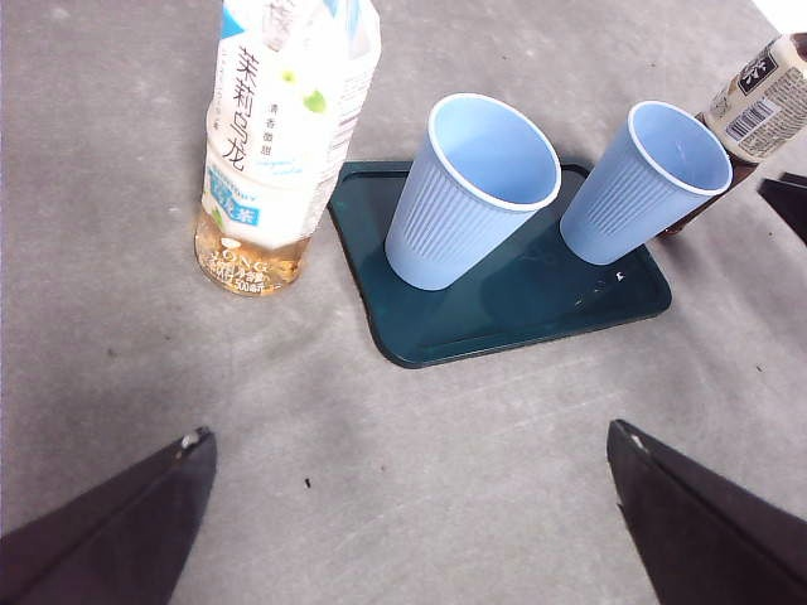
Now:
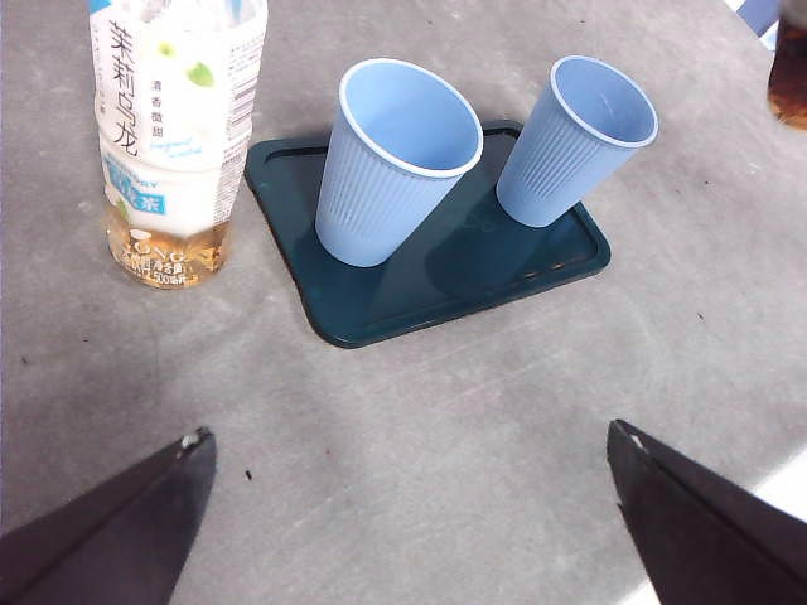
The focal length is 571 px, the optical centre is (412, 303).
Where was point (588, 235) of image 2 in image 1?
[649, 276]
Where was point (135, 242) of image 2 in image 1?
[224, 250]
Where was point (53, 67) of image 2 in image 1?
[155, 79]
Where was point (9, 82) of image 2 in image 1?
[114, 89]
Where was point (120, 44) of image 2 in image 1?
[246, 68]
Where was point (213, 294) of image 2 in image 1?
[286, 304]
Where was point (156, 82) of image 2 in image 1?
[274, 105]
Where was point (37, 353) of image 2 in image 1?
[122, 346]
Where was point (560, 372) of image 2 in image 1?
[614, 412]
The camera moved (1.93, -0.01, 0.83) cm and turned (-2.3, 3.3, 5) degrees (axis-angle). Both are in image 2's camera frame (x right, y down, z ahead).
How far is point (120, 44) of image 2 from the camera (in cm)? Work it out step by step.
In image 1: (246, 68)
Lens distortion: small
With the camera's turn undone = (246, 68) rotated by (2.3, -3.3, -5) degrees = (185, 53)
Disparity in x = 185 - 120 = 65 px
Pixels from centre = 185 - 412 = -227 px
Depth = (focal length × move right - pixels from centre × move ahead) / disparity = (571 × 1.93 - (-227) × 0.83) / 65 = (1102.03 - (-188.41)) / 65 = 1290.44 / 65 = 19.9 cm
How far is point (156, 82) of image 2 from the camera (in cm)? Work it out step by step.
In image 1: (274, 105)
Lens distortion: small
With the camera's turn undone = (274, 105) rotated by (2.3, -3.3, -5) degrees = (218, 90)
Disparity in x = 218 - 156 = 62 px
Pixels from centre = 218 - 412 = -194 px
Depth = (focal length × move right - pixels from centre × move ahead) / disparity = (571 × 1.93 - (-194) × 0.83) / 62 = (1102.03 - (-161.02)) / 62 = 1263.05 / 62 = 20.4 cm
